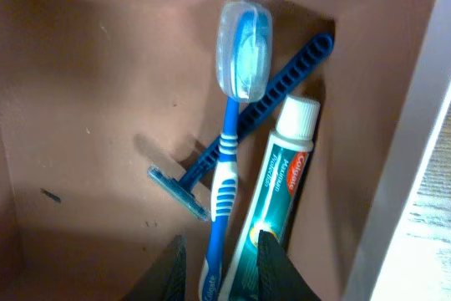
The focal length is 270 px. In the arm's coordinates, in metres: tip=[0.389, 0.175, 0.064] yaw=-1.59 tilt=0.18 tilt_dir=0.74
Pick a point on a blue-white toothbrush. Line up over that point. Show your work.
Blue-white toothbrush: at (244, 34)
Going straight down, the gripper lands at: (222, 193)
Offset right in the picture ≈ 0.009 m
Offset up in the picture ≈ 0.073 m
Picture right, in the arm's axes = (cos(yaw), sin(yaw)) = (cos(-1.59), sin(-1.59)) = (-0.019, -1.000)
Picture up, in the arm's axes = (-sin(yaw), cos(yaw)) = (1.000, -0.019)
Move = offset right × picture right + offset up × picture up = 0.009 × (-0.019, -1.000) + 0.073 × (1.000, -0.019) = (0.073, -0.010) m
New position = tip + move = (0.389, 0.175) + (0.073, -0.010) = (0.462, 0.165) m
Length of the move = √(0.073² + (-0.010)²) = 0.074 m
Lined up to begin with (within 0.02 m)? 0.074 ≥ 0.02, so no
